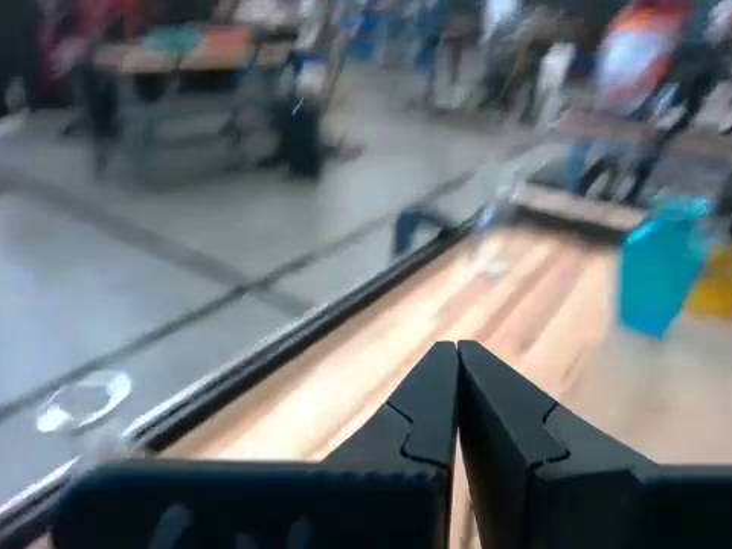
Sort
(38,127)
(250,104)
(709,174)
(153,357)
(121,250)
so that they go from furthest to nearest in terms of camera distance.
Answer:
(38,127) → (250,104) → (121,250) → (153,357) → (709,174)

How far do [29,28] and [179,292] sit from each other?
277.0cm

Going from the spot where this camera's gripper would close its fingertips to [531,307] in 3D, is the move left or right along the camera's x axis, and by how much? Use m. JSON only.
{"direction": "right", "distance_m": 0.177}

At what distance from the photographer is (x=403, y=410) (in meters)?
0.07

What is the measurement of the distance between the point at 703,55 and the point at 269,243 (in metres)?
2.16

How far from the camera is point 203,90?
3.77 meters

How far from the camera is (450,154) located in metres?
4.46

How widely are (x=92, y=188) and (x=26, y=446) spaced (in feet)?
7.77

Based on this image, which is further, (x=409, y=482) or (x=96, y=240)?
(x=96, y=240)

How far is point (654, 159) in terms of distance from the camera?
1.53m

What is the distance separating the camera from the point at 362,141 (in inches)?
187.56

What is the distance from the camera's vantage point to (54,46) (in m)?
3.83

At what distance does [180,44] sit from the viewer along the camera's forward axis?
318.5cm

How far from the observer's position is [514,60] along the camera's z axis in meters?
5.61

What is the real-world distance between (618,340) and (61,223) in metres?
3.22

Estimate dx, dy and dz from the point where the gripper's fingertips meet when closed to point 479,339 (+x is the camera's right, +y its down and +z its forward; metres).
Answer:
(0.100, 0.049, 0.410)

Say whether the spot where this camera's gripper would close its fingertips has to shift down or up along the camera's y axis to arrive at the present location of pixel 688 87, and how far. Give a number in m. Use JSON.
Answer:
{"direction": "up", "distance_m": 0.625}

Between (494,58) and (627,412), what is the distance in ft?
20.04

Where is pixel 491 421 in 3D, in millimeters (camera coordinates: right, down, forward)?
(19, 23, 74)

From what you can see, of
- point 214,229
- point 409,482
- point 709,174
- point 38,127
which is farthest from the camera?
point 38,127

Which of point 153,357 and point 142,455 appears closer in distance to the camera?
point 142,455

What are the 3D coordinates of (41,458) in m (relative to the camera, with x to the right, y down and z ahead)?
(-0.923, 0.528, 1.502)

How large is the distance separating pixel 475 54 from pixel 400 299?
601.5 cm

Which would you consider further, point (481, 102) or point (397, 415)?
point (481, 102)

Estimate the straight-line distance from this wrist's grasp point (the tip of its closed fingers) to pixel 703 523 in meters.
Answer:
0.07

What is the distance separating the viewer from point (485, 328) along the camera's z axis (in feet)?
1.76

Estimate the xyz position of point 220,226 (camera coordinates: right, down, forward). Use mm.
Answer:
(-841, -280, 2993)
